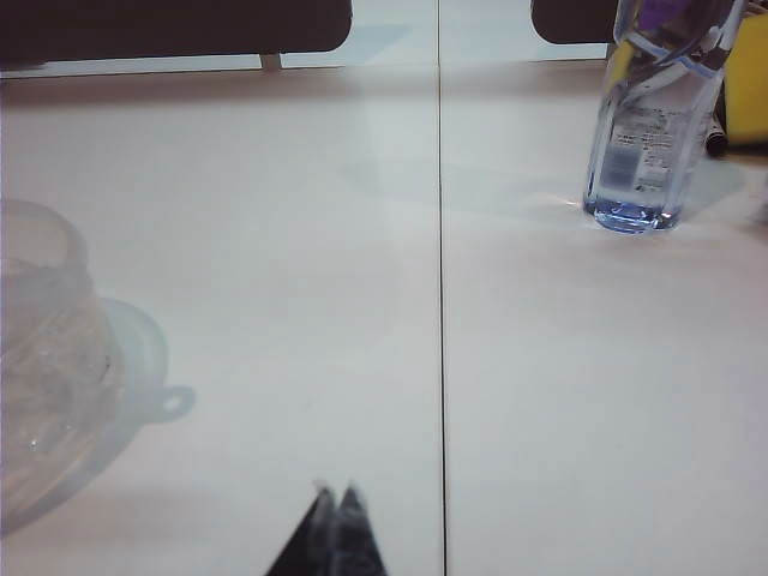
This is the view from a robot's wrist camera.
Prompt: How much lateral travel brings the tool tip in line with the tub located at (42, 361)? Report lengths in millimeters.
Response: 134 mm left.

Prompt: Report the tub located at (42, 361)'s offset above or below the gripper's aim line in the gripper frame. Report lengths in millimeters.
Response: 60 mm down.

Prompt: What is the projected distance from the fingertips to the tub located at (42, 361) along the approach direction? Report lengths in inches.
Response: 4.2 in.

